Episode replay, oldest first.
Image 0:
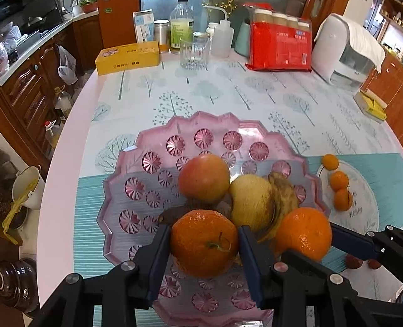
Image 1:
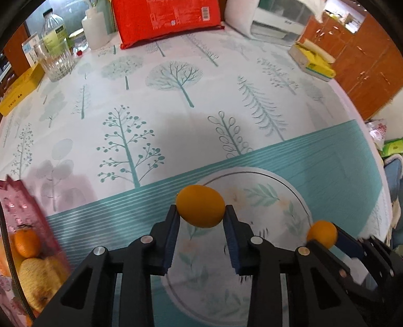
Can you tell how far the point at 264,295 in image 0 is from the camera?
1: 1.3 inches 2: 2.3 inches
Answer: 2
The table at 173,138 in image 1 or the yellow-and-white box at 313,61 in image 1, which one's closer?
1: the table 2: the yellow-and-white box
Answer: 1
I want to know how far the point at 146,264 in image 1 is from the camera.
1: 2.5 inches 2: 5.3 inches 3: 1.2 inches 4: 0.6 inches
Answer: 1
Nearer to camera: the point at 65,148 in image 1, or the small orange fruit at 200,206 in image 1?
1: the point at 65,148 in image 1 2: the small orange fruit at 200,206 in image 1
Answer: 2
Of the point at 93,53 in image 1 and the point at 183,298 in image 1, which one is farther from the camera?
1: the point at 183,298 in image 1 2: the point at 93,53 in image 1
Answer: 2
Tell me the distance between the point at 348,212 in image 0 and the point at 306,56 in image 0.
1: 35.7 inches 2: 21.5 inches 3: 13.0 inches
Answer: 2
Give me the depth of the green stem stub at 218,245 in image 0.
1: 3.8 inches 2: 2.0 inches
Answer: 1
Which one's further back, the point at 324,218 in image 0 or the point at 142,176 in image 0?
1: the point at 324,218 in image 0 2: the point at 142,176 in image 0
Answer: 2
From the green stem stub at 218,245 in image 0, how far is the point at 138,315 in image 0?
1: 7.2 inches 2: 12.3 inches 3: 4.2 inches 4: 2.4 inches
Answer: 1
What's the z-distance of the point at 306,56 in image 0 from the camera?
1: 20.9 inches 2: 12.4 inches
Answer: 1
